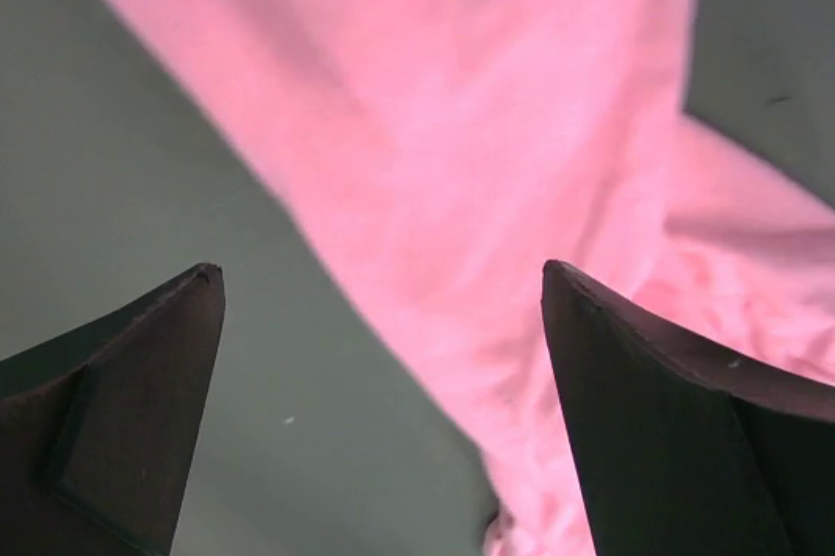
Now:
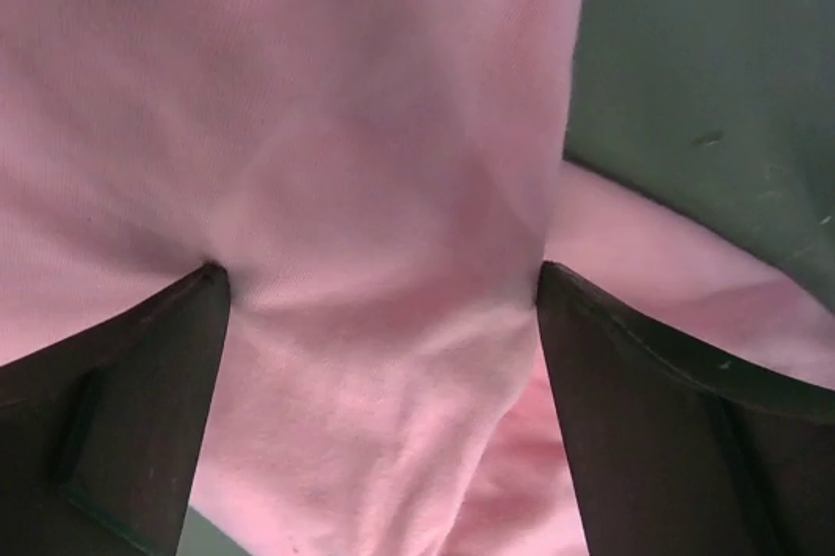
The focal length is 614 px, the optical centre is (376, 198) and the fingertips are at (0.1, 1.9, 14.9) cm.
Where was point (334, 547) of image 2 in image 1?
[511, 390]
